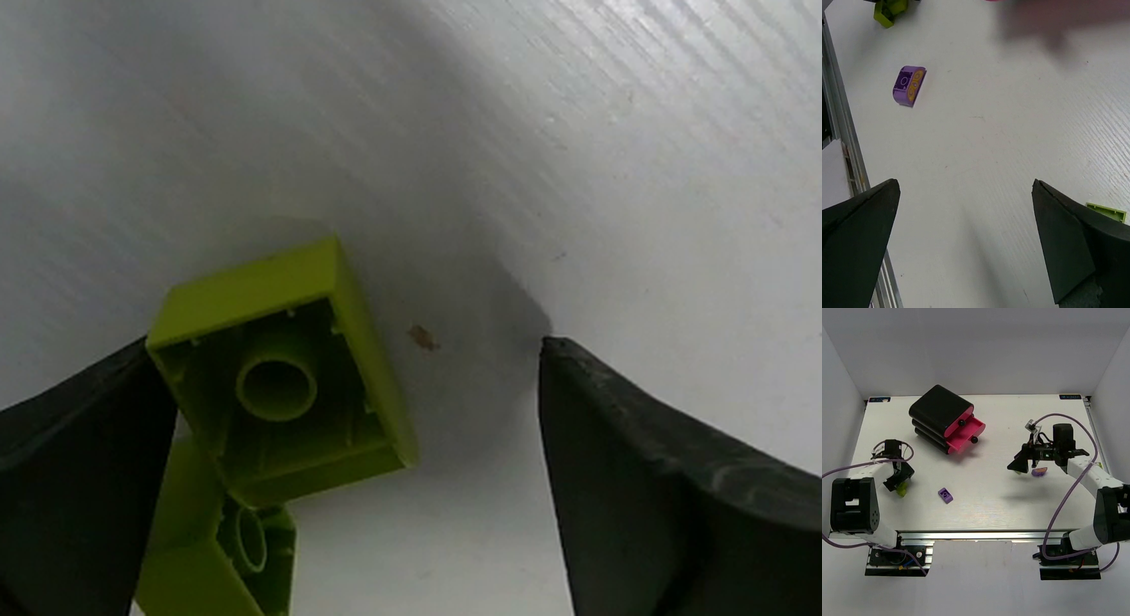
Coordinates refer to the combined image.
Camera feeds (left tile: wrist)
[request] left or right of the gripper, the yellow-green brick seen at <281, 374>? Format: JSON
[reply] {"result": "left"}
